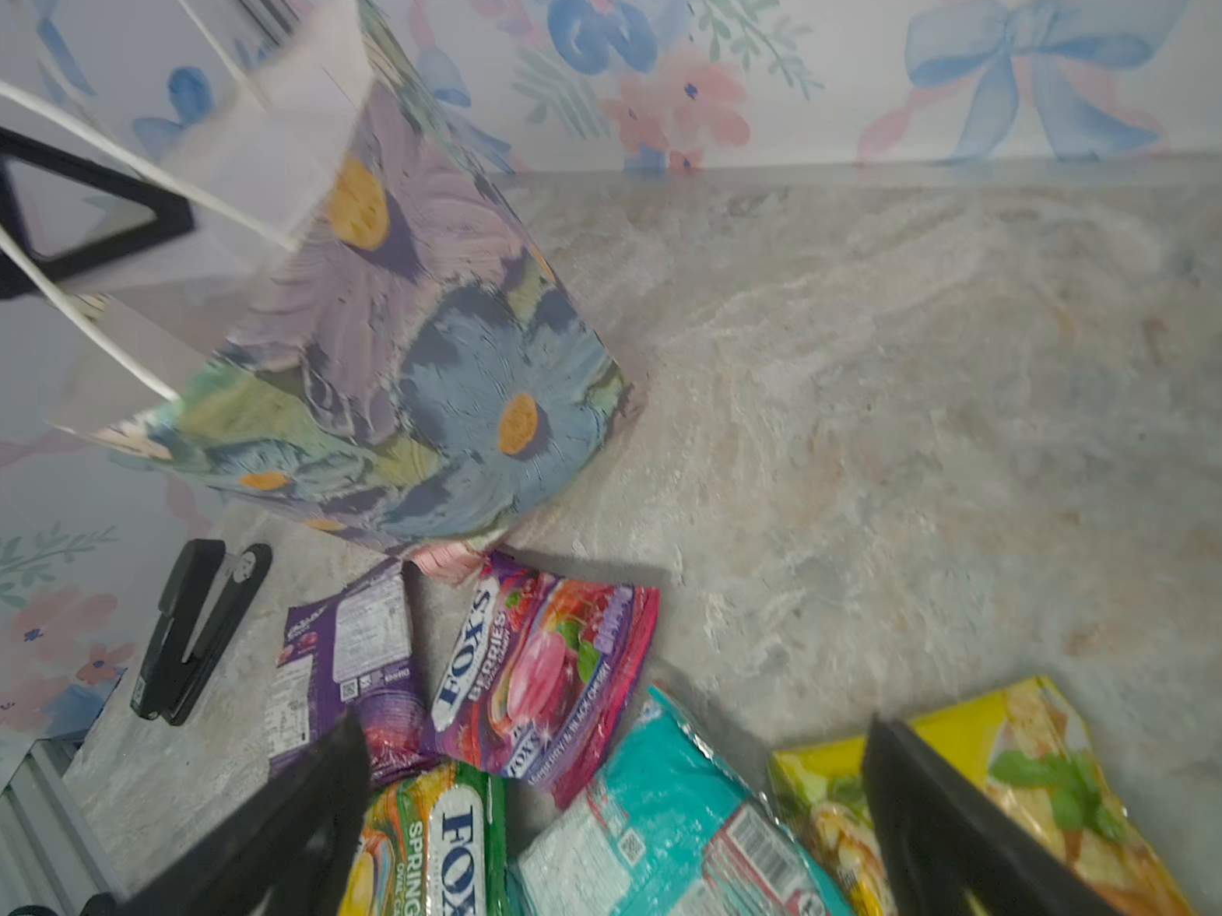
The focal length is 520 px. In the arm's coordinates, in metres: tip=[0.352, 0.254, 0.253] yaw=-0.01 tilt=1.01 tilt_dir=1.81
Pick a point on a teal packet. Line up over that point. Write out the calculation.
Teal packet: pixel (666, 840)
Where the gripper would land: (772, 746)
Error right in the picture ≈ -0.056 m
Error up in the picture ≈ -0.040 m
Picture right, in the arm's axes = (cos(yaw), sin(yaw)) = (cos(-0.01), sin(-0.01)) = (1.000, -0.010)
Picture up, in the arm's axes = (-sin(yaw), cos(yaw)) = (0.010, 1.000)
Move = error right × picture right + error up × picture up = -0.056 × (1.000, -0.010) + (-0.040) × (0.010, 1.000) = (-0.056, -0.039) m
Target = tip + move = (0.352, 0.254) + (-0.056, -0.039) = (0.296, 0.215) m
Length of the move = √((-0.056)² + (-0.039)²) = 0.068 m
Already lined up (within 0.02 m)? 0.068 ≥ 0.02, so no
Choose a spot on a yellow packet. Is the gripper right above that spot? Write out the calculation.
Yellow packet: pixel (1013, 738)
Where the gripper would land: (772, 746)
Error right in the picture ≈ 0.113 m
Error up in the picture ≈ 0.002 m
Picture right, in the arm's axes = (cos(yaw), sin(yaw)) = (cos(-0.01), sin(-0.01)) = (1.000, -0.010)
Picture up, in the arm's axes = (-sin(yaw), cos(yaw)) = (0.010, 1.000)
Move = error right × picture right + error up × picture up = 0.113 × (1.000, -0.010) + 0.002 × (0.010, 1.000) = (0.113, 0.001) m
Target = tip + move = (0.352, 0.254) + (0.113, 0.001) = (0.465, 0.255) m
Length of the move = √(0.113² + 0.001²) = 0.113 m
Lined up (within 0.02 m)? 0.113 ≥ 0.02, so no
